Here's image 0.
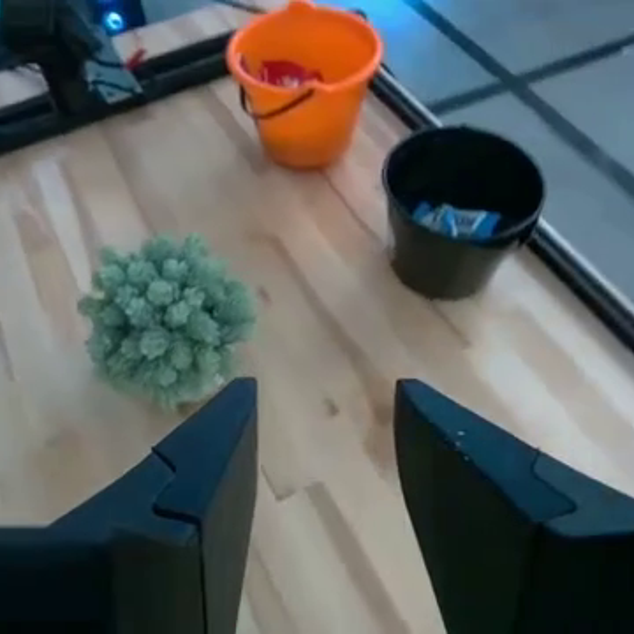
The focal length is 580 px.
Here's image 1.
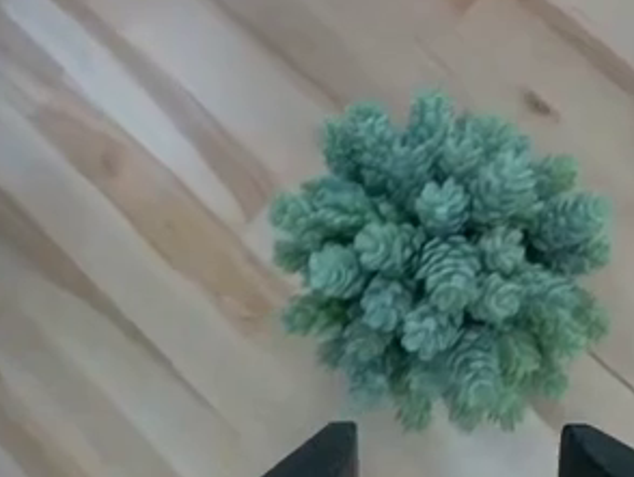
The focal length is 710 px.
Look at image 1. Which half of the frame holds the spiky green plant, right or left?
right
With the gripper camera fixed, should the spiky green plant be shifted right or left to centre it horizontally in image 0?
right
